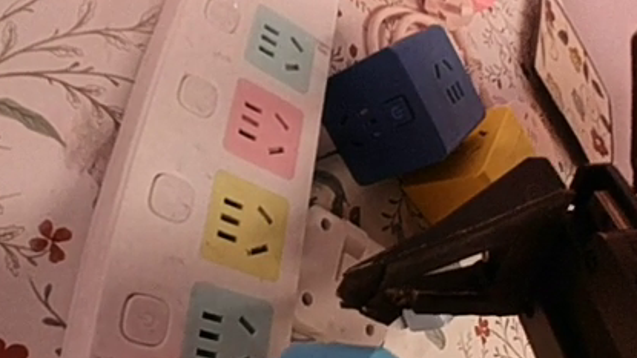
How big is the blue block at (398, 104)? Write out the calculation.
Actual size ~ 5.8 cm
Endpoints: (373, 54), (429, 165)
Size in pixels = sqrt((429 - 373)**2 + (165 - 54)**2) = 124 px
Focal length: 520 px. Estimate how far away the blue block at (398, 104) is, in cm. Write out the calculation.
Distance = focal length * actual size / size in pixels = 520 * 5.8 / 124 = 24.3 cm
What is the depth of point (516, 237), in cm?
16.2
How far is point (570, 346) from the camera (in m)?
0.17
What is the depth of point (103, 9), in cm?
18.9
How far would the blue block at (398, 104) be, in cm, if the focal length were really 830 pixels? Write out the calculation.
Distance = focal length * actual size / size in pixels = 830 * 5.8 / 124 = 38.8 cm
